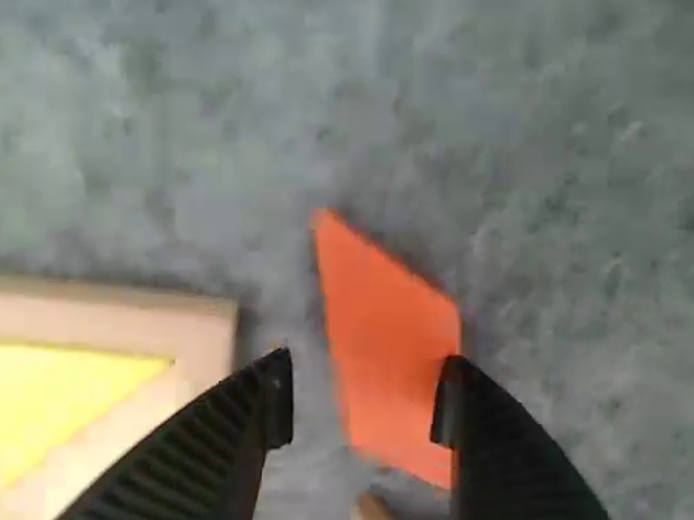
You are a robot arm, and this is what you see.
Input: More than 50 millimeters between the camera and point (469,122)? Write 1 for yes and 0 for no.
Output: 1
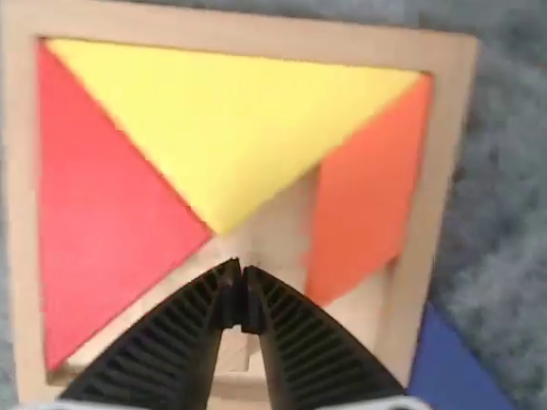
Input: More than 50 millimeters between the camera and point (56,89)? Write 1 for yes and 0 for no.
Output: 1
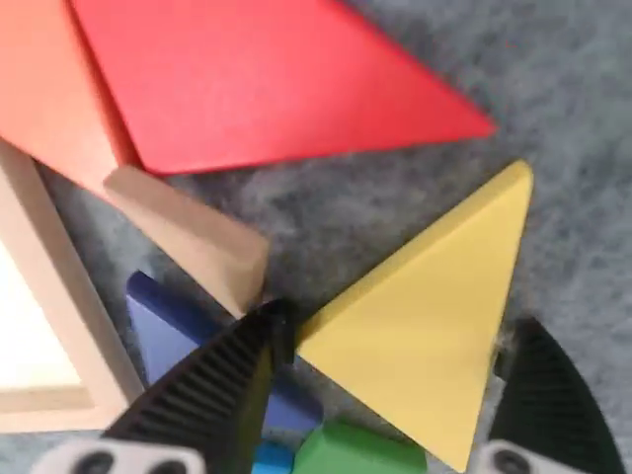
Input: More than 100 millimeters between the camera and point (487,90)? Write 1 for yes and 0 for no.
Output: 0
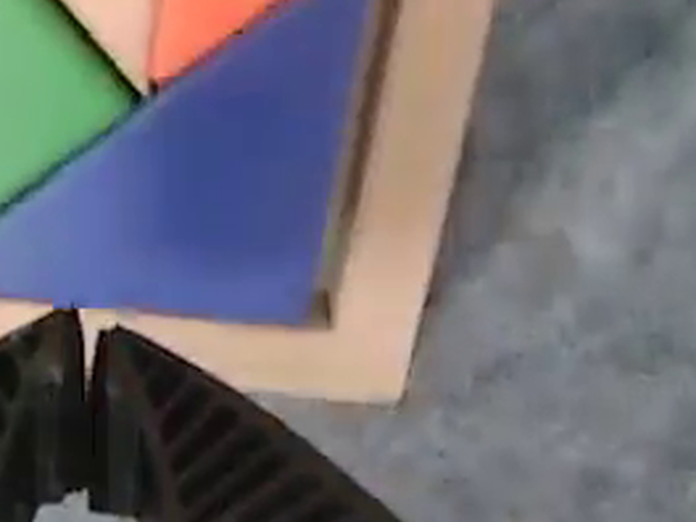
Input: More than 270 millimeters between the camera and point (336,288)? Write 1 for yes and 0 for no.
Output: 0
